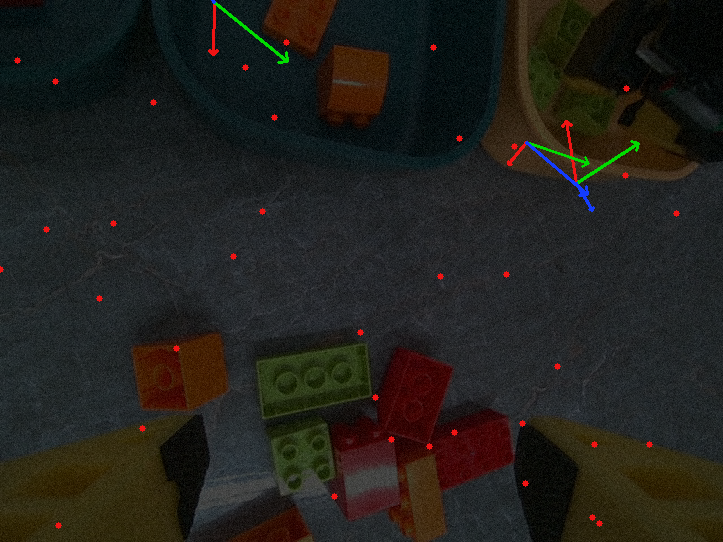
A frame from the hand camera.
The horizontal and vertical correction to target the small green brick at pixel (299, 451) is 0.033 m left and 0.117 m down.
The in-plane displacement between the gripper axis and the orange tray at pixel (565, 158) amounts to 0.113 m right and 0.022 m up.
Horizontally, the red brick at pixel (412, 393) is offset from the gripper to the right.
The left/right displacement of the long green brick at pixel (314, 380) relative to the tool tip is 0.027 m left.
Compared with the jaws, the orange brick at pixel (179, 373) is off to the left.
